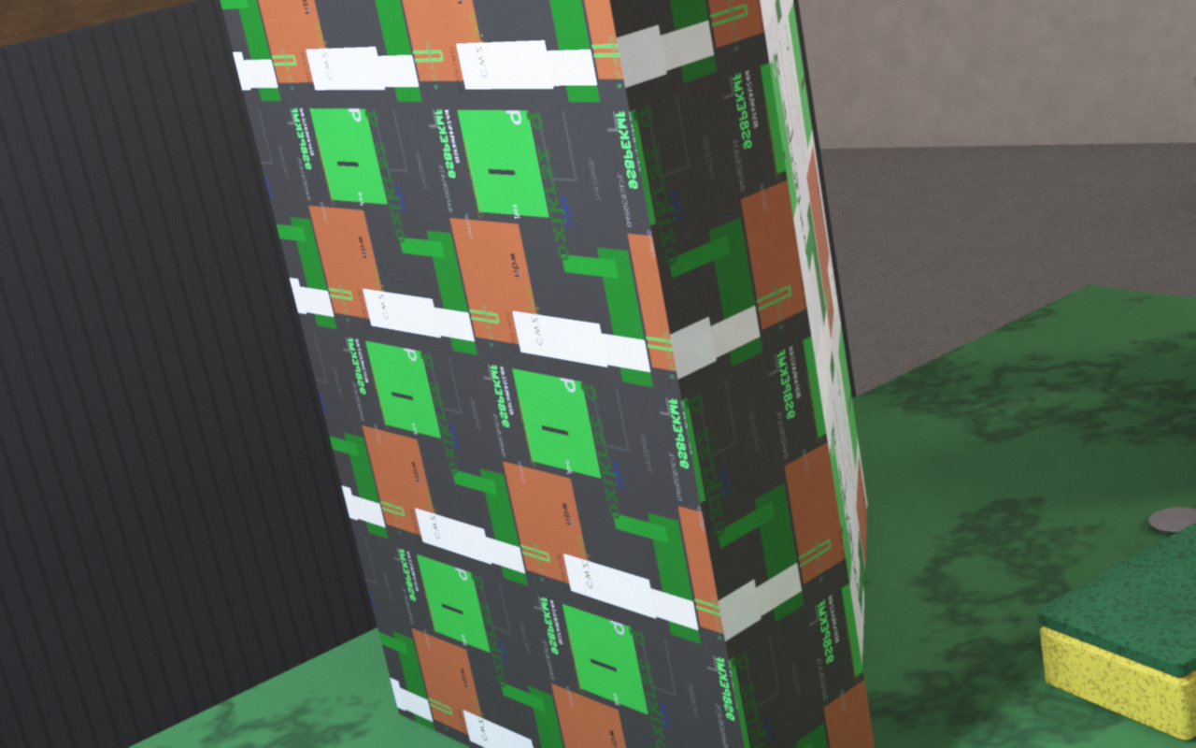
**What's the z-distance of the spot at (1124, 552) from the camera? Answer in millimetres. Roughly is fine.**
648 millimetres.

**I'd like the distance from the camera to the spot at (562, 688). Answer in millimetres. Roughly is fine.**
541 millimetres.

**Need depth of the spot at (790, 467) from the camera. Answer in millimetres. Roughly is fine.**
478 millimetres.

